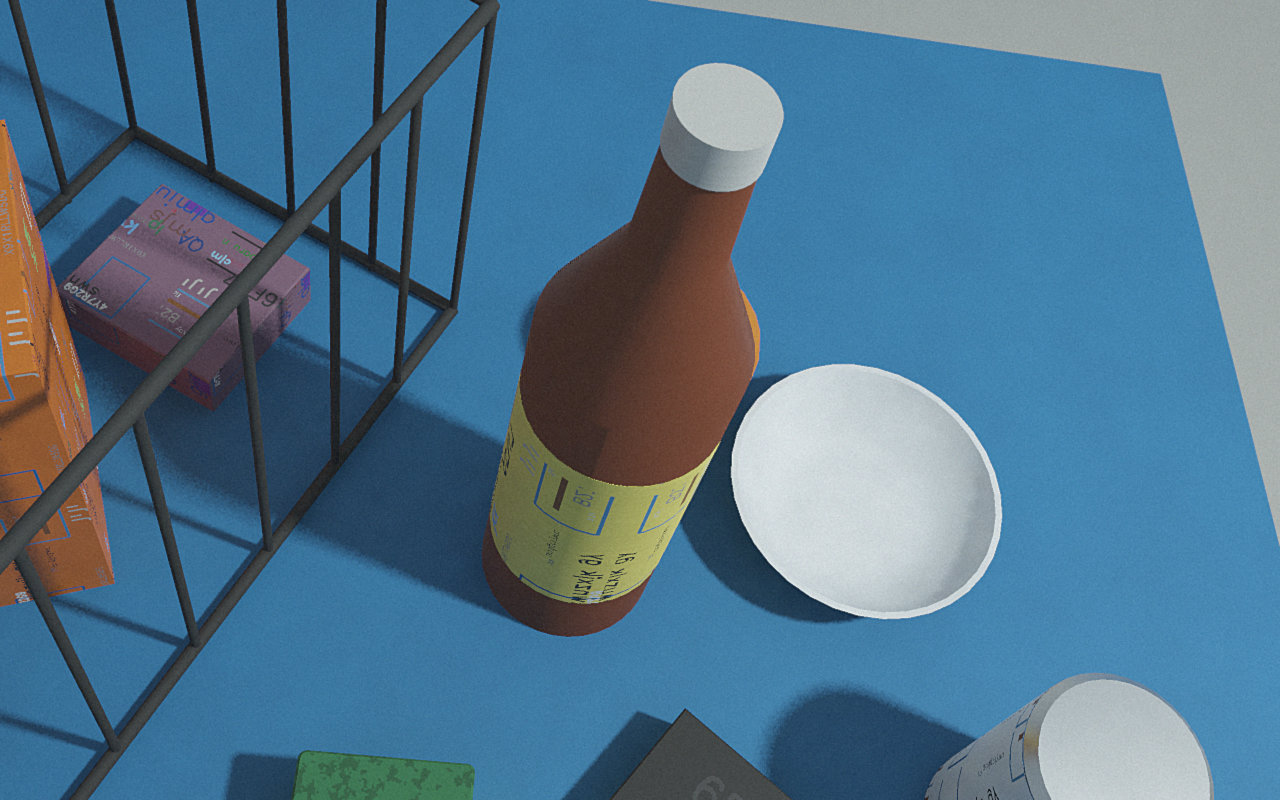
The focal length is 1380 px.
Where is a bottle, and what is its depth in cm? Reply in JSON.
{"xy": [632, 372], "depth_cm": 42.7}
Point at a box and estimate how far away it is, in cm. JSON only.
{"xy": [175, 288], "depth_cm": 61.7}
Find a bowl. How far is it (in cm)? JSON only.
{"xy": [866, 491], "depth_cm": 66.0}
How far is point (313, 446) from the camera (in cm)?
62.2
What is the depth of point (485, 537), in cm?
59.5
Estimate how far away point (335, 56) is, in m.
0.736
